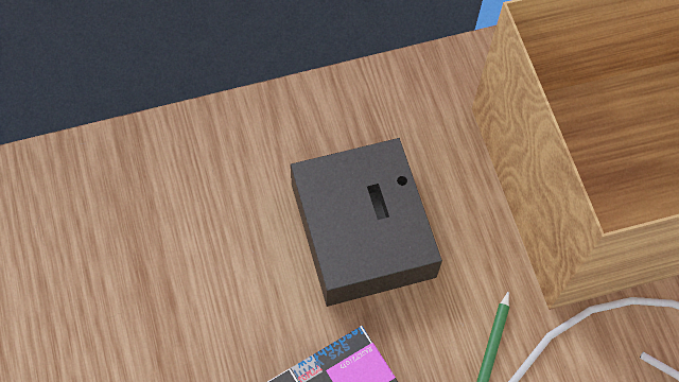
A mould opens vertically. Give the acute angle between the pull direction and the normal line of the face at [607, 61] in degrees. 90
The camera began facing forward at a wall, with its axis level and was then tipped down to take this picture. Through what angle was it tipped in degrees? 65
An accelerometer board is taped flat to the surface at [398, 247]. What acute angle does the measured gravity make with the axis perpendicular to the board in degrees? 0
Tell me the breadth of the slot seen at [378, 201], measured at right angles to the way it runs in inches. 0.4
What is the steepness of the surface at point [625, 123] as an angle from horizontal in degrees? 0
